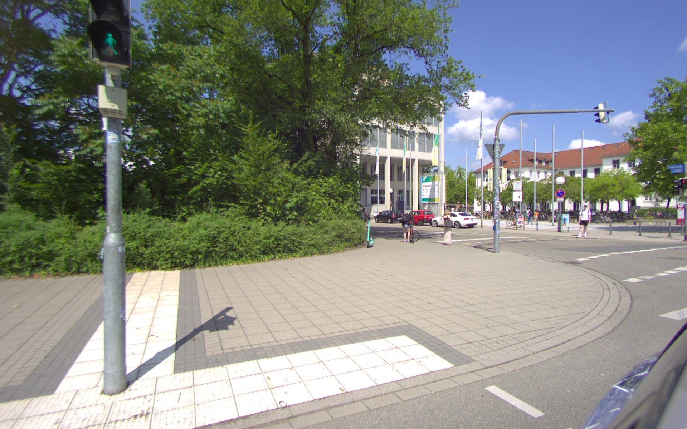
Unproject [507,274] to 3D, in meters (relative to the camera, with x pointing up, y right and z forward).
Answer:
(-1.45, 3.93, 8.30)

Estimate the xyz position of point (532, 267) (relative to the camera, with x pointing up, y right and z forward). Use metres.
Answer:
(-1.47, 5.19, 9.49)

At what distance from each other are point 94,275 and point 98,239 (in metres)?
0.76

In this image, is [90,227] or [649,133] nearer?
[90,227]

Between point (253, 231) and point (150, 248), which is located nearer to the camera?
point (150, 248)

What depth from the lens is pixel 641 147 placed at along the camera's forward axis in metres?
24.9

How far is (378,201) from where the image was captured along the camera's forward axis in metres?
55.4

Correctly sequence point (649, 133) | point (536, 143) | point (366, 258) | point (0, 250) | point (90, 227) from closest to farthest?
point (0, 250) < point (90, 227) < point (366, 258) < point (649, 133) < point (536, 143)

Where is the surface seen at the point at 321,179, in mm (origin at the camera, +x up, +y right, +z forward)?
(1347, -795, 15927)

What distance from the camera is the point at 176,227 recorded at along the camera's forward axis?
8.45 meters

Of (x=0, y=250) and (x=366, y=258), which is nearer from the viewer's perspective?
(x=0, y=250)

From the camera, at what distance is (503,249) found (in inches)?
572

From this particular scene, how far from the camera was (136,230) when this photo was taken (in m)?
7.96

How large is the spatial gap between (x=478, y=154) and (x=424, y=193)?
10209 mm

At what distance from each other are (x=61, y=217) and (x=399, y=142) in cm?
4937

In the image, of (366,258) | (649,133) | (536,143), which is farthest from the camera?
(536,143)

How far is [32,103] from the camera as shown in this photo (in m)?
7.49

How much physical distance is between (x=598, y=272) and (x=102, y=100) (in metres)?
10.7

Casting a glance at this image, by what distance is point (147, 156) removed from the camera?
30.3ft

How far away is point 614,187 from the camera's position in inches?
1550

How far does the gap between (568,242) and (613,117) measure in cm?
547

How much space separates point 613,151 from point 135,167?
3321 inches

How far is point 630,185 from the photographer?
39.6 meters
